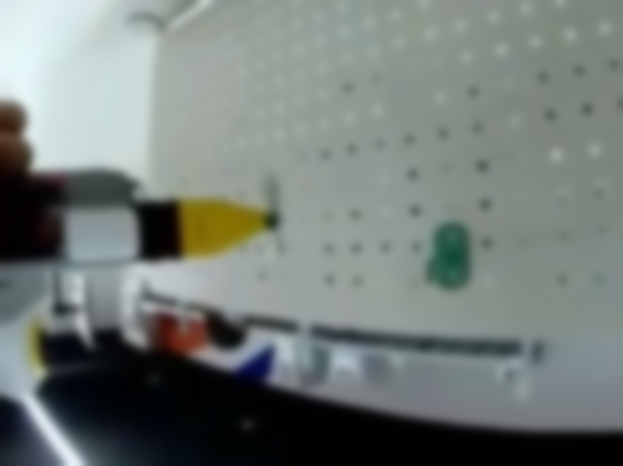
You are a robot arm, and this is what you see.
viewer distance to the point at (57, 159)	1347mm
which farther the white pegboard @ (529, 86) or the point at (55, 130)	the point at (55, 130)
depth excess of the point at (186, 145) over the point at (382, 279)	155mm
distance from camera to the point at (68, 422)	3206mm
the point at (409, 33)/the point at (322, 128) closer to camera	the point at (409, 33)
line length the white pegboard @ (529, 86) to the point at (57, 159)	1597mm
